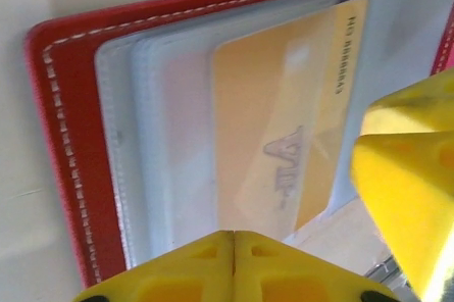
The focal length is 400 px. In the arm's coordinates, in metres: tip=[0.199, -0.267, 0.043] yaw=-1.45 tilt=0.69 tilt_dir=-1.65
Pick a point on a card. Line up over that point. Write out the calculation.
Card: at (273, 123)
Going straight down, the gripper lands at: (192, 207)
Offset right in the image ≈ 0.028 m
Offset up in the image ≈ 0.015 m
Image right, in the arm's axes = (cos(yaw), sin(yaw)) = (cos(-1.45), sin(-1.45)) = (0.121, -0.993)
Image up, in the arm's axes = (-sin(yaw), cos(yaw)) = (0.993, 0.121)
Move = offset right × image right + offset up × image up = 0.028 × (0.121, -0.993) + 0.015 × (0.993, 0.121) = (0.018, -0.026) m
New position = tip + move = (0.199, -0.267) + (0.018, -0.026) = (0.217, -0.293) m
Distance to move = √(0.018² + (-0.026)²) = 0.032 m
Lined up already (within 0.02 m)? 0.032 ≥ 0.02, so no
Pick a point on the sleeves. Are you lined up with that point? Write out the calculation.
Sleeves: at (156, 134)
Going straight down, the gripper lands at: (192, 207)
Offset right in the image ≈ -0.007 m
Offset up in the image ≈ 0.028 m
Image right, in the arm's axes = (cos(yaw), sin(yaw)) = (cos(-1.45), sin(-1.45)) = (0.121, -0.993)
Image up, in the arm's axes = (-sin(yaw), cos(yaw)) = (0.993, 0.121)
Move = offset right × image right + offset up × image up = -0.007 × (0.121, -0.993) + 0.028 × (0.993, 0.121) = (0.027, 0.010) m
New position = tip + move = (0.199, -0.267) + (0.027, 0.010) = (0.226, -0.257) m
Distance to move = √(0.027² + 0.010²) = 0.029 m
Lined up (within 0.02 m)? 0.029 ≥ 0.02, so no
